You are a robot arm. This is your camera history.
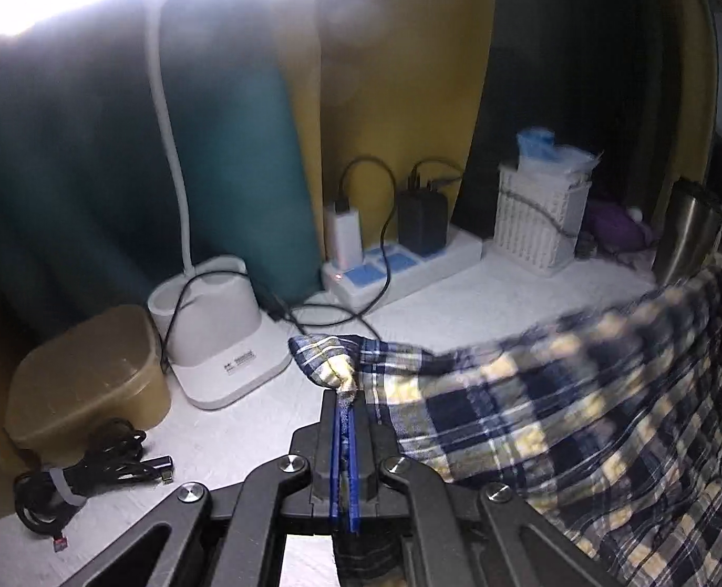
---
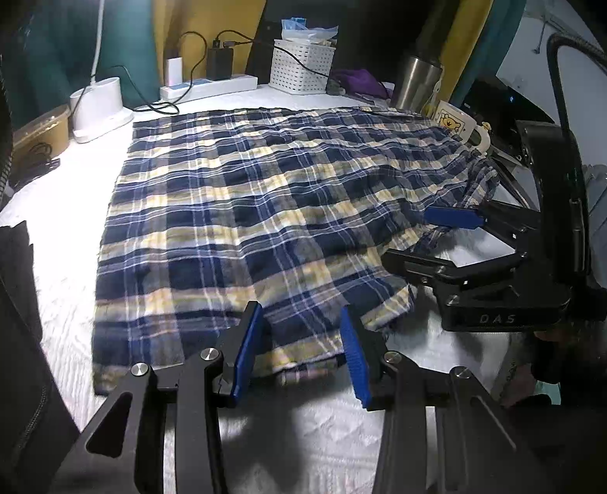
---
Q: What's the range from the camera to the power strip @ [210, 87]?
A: 34.3 cm
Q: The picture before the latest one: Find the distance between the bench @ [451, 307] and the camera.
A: 32.4 cm
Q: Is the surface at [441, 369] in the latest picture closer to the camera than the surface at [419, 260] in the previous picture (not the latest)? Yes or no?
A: yes
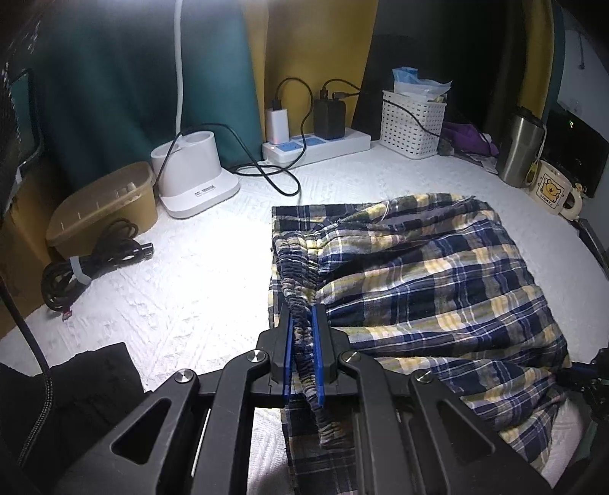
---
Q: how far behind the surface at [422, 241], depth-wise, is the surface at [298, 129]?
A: 20.6 cm
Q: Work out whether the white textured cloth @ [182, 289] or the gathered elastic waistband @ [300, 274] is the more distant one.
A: the white textured cloth
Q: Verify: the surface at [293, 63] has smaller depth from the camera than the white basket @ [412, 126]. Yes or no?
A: yes
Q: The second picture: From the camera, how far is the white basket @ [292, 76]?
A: 39.1 cm
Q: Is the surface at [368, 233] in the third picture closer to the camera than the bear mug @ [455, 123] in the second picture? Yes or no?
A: yes
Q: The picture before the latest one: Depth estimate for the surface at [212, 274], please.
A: 12.8 cm
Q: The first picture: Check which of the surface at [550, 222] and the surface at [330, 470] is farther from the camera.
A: the surface at [550, 222]
